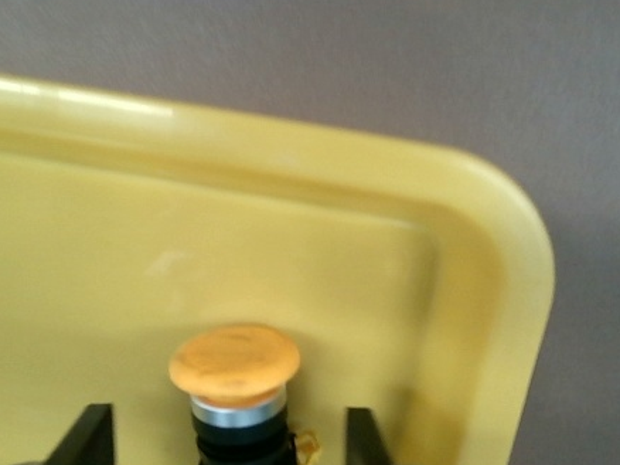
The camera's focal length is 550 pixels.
The distance from the camera to the spot at [171, 224] is 6.9 inches.
Seen from the camera, the spot at [126, 125] lies at a depth of 5.8 inches.
A string stretched from the spot at [265, 333] to the spot at [126, 125] would measure 3.1 inches.
